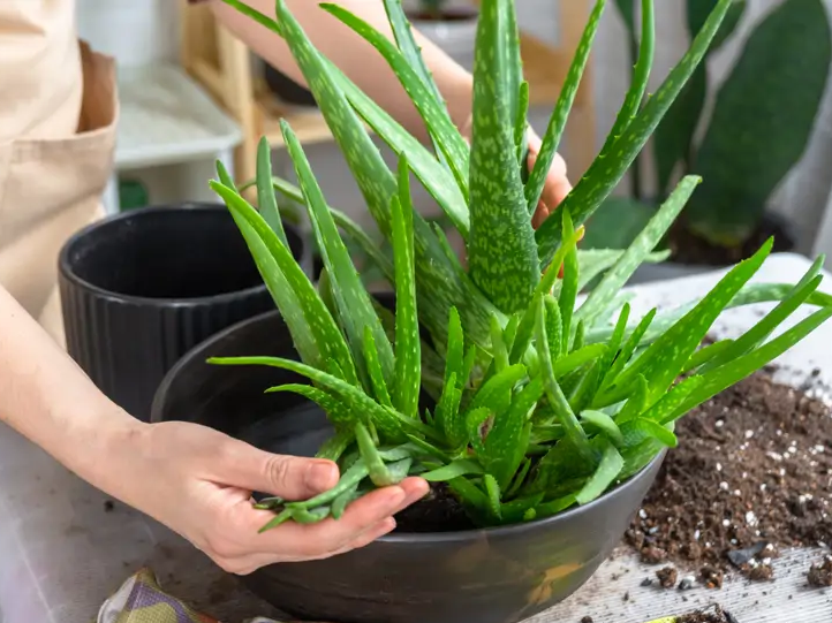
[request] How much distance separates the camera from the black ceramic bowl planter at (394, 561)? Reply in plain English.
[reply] Relative to the camera, the black ceramic bowl planter at (394, 561) sits at a depth of 76.3 cm.
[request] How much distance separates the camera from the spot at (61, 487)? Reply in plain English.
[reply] Relative to the camera, the spot at (61, 487) sits at a depth of 99.3 cm.
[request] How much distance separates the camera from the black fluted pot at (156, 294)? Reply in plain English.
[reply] Relative to the camera, the black fluted pot at (156, 294) sits at a depth of 107.8 cm.
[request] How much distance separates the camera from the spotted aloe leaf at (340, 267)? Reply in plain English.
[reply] Relative to the camera, the spotted aloe leaf at (340, 267) sits at a depth of 81.6 cm.
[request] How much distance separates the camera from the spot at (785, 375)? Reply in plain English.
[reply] Relative to the camera, the spot at (785, 375) sits at a depth of 108.9 cm.
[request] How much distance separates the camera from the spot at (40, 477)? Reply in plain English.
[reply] Relative to the camera, the spot at (40, 477) sits at a depth of 100.5 cm.
